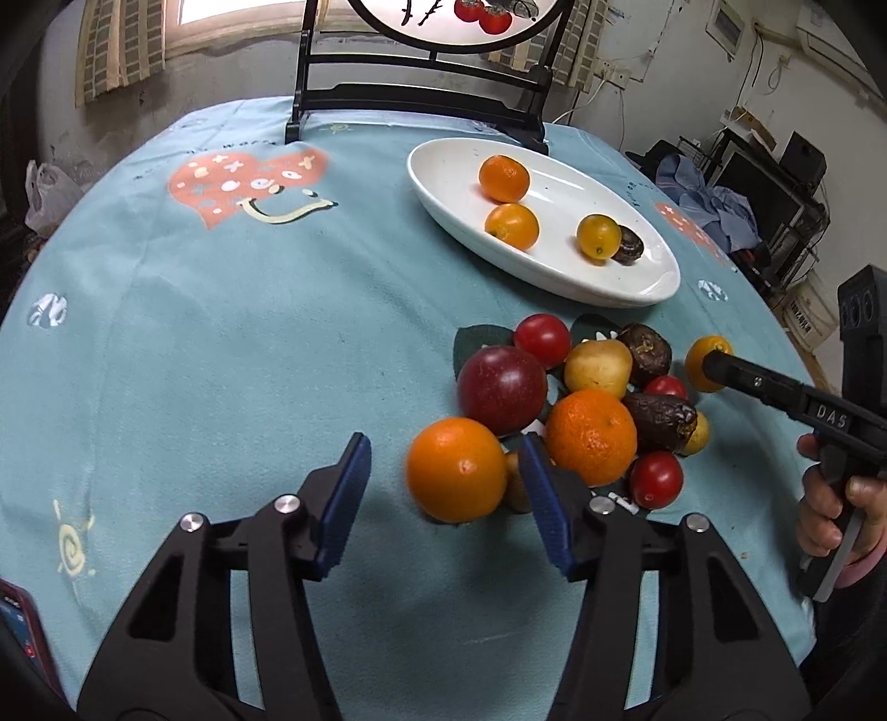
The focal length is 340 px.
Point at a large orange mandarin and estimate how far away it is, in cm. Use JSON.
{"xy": [589, 429], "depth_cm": 12.7}
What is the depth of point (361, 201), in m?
0.243
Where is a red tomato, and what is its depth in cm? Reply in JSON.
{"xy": [657, 476], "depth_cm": 12.9}
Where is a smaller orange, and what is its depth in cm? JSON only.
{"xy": [513, 223], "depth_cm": 20.2}
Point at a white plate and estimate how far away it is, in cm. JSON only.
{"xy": [444, 166], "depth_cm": 28.7}
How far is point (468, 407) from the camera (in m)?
0.135
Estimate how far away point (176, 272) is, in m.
0.160
